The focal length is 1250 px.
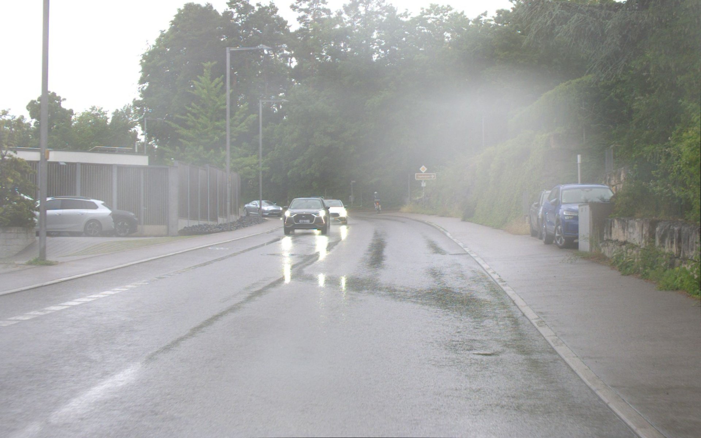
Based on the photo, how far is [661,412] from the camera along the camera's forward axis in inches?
352

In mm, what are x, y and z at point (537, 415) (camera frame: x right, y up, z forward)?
(1348, -1423, 8917)

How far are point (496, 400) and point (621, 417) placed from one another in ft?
3.87

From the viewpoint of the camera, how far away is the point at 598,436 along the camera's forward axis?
8177mm

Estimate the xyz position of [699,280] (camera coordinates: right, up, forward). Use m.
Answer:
(4.90, -0.91, 17.47)

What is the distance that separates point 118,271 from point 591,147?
2506 centimetres

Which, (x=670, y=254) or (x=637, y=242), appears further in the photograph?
(x=637, y=242)

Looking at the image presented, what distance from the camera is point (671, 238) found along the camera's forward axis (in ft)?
68.7

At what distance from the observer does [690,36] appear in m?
26.0

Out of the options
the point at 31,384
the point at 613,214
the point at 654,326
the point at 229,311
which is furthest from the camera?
the point at 613,214

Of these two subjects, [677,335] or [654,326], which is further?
[654,326]

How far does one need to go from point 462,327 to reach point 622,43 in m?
15.1

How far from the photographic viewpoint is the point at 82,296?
18.7 m

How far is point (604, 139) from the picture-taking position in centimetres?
4523

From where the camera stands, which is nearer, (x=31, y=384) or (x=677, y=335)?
(x=31, y=384)

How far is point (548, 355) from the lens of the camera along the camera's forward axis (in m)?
12.4

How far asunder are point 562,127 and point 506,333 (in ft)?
111

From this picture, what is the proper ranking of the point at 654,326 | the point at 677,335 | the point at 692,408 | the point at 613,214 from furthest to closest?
the point at 613,214 > the point at 654,326 > the point at 677,335 > the point at 692,408

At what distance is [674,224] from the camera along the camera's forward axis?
20.9 m

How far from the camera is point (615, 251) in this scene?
87.0ft

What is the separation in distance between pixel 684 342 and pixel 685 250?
7.23 m

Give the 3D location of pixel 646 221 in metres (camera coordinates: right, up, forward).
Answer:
(5.69, -0.13, 23.89)

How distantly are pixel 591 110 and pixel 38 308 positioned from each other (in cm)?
3212
